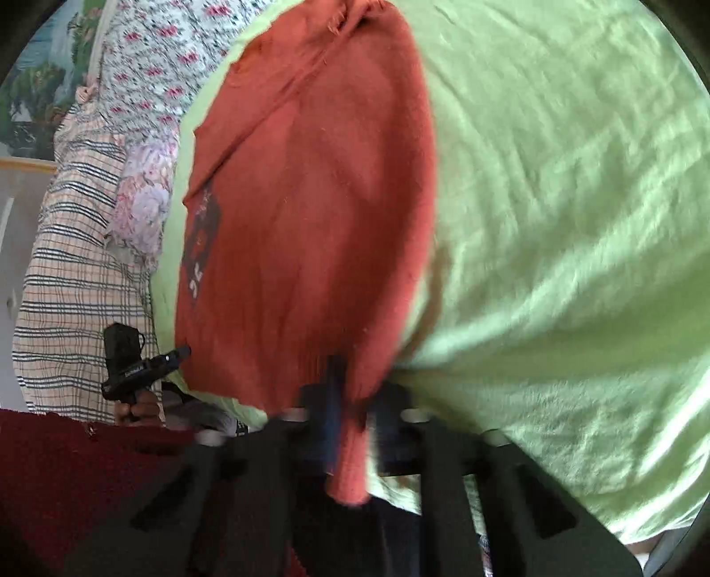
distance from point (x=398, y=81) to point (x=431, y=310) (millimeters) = 137
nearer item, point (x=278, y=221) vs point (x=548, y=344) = point (x=548, y=344)
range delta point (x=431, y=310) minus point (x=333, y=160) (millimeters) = -55
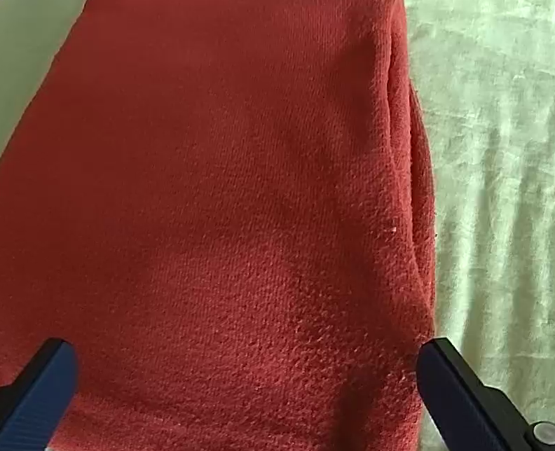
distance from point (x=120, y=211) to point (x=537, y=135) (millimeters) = 221
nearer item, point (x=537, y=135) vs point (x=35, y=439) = point (x=35, y=439)
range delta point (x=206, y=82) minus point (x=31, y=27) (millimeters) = -137
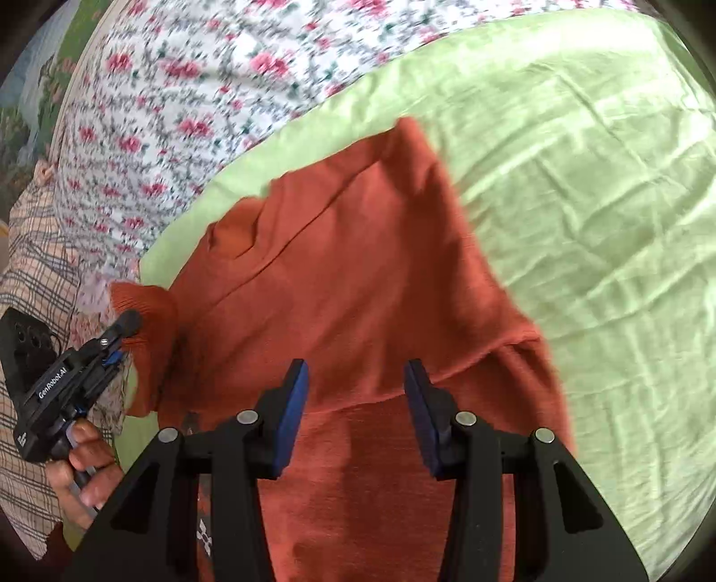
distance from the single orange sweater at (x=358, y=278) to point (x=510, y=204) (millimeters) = 128
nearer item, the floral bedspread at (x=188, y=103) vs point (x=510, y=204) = point (x=510, y=204)
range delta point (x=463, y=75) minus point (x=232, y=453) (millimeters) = 147
